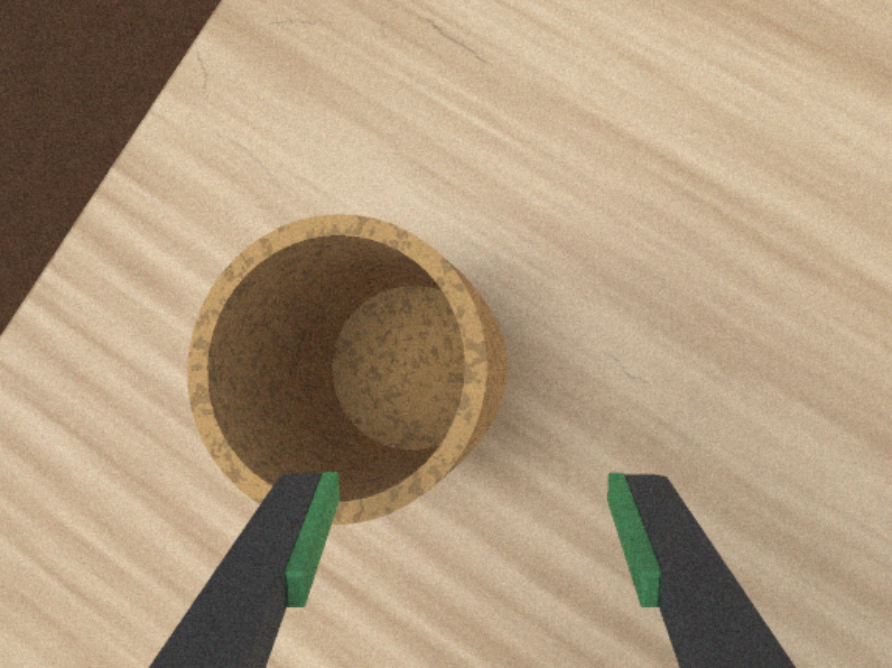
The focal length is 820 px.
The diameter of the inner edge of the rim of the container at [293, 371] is 47 millimeters.
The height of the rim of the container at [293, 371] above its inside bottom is 68 millimeters.
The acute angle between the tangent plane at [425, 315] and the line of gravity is 90°.
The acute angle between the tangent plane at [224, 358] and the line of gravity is 0°.
